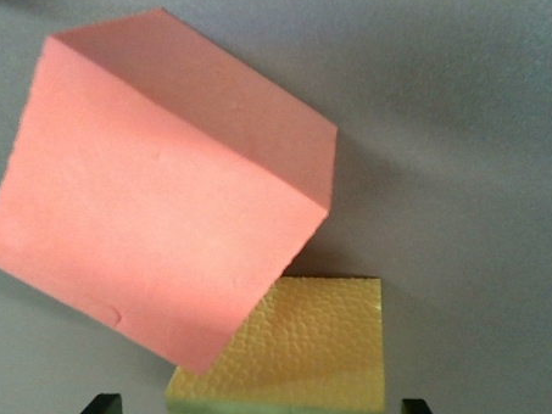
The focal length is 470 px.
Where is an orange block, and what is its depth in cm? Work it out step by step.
Pixel: (163, 190)
Opposite edges: (25, 109), (294, 255)
Size in pixels = √((294 - 25)² + (255 - 109)²) = 306 px
Physical size ≈ 6.0 cm
Depth = focal length · physical size / size in pixels = 470 · 6.0 / 306 = 9.2 cm
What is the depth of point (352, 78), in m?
0.137
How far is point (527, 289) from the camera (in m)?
0.166
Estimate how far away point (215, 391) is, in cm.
13.0
